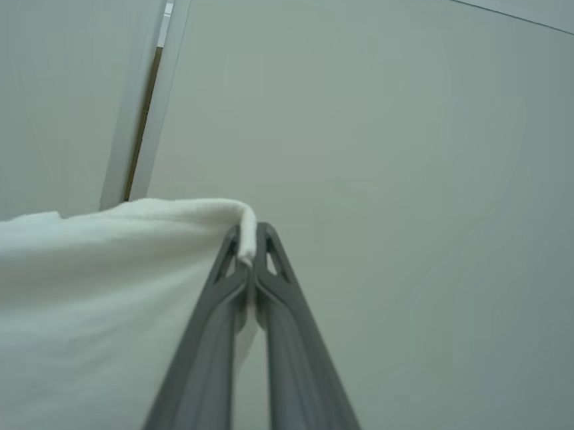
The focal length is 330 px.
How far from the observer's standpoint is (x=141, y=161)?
57.2 cm

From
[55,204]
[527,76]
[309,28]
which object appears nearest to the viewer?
[55,204]

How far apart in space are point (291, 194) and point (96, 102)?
0.40 m

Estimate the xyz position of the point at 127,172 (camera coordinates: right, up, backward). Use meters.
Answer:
(-0.293, 0.079, -0.570)

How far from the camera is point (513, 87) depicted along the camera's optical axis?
0.70 m

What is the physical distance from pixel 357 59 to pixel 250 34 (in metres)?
0.21

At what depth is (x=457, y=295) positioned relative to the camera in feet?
2.20

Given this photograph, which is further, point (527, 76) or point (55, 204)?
point (527, 76)

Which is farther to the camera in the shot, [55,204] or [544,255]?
[544,255]

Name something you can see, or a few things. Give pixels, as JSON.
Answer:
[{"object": "white sleeve", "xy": [45, 315]}]

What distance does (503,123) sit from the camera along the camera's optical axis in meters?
0.69

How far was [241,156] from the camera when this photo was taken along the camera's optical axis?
0.60 metres

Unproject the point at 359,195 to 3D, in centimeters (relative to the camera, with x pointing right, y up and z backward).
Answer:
(13.2, 3.7, -64.1)

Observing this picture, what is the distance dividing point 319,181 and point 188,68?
32.1 centimetres

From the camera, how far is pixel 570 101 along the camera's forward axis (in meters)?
0.71

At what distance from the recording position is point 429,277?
662 millimetres

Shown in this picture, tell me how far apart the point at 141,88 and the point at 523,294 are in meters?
0.79

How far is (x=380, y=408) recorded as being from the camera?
64.7 cm
